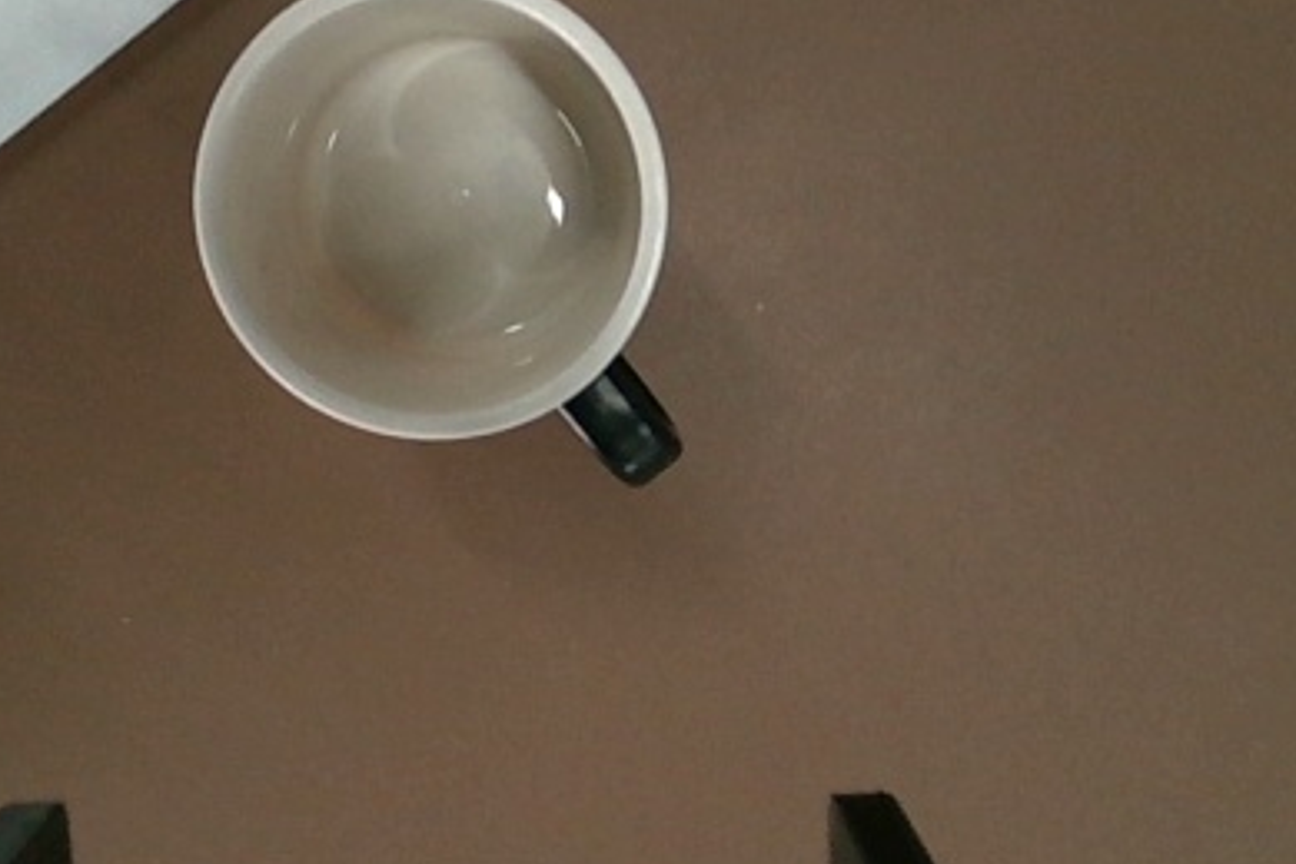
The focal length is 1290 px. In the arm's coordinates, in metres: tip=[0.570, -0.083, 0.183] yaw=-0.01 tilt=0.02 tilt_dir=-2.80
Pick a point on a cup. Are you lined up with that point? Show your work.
Cup: pixel (433, 157)
Where the gripper would land: (508, 482)
Gap right in the picture ≈ -0.018 m
Gap up in the picture ≈ 0.087 m
Picture right, in the arm's axes = (cos(yaw), sin(yaw)) = (cos(-0.01), sin(-0.01)) = (1.000, -0.010)
Picture up, in the arm's axes = (-sin(yaw), cos(yaw)) = (0.010, 1.000)
Move = gap right × picture right + gap up × picture up = -0.018 × (1.000, -0.010) + 0.087 × (0.010, 1.000) = (-0.017, 0.087) m
Goal = tip + move = (0.570, -0.083) + (-0.017, 0.087) = (0.553, 0.004) m
Distance to move = √((-0.017)² + 0.087²) = 0.089 m
Lined up (within 0.02 m)? 0.089 ≥ 0.02, so no
